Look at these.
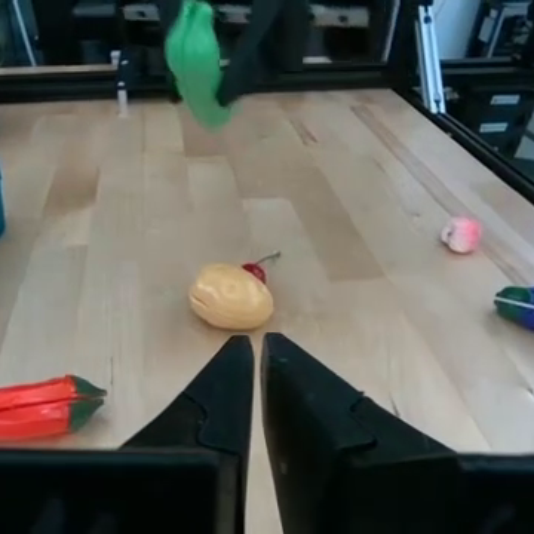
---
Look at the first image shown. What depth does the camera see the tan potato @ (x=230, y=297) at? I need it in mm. 309 millimetres
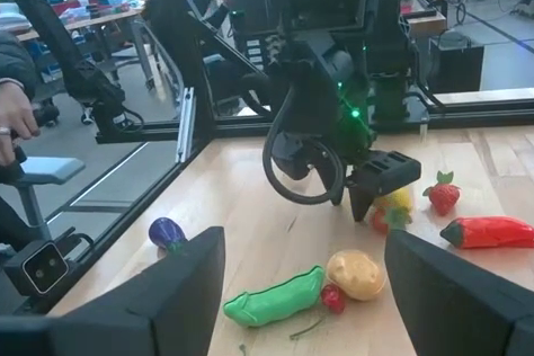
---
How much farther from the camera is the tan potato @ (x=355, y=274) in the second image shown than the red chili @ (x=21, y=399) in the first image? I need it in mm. 71 millimetres
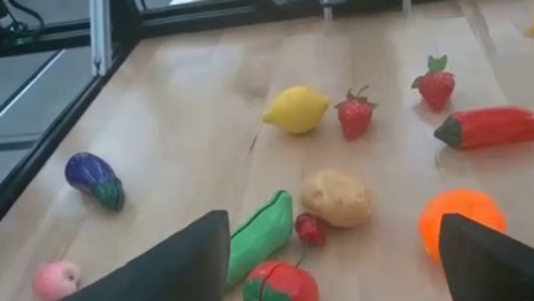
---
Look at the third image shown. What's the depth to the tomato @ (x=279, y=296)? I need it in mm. 246 millimetres
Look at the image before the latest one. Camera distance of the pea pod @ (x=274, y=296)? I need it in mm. 319 millimetres
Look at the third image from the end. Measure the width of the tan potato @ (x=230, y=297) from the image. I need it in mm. 55 millimetres
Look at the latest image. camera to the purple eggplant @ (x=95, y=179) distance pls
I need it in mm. 379 millimetres
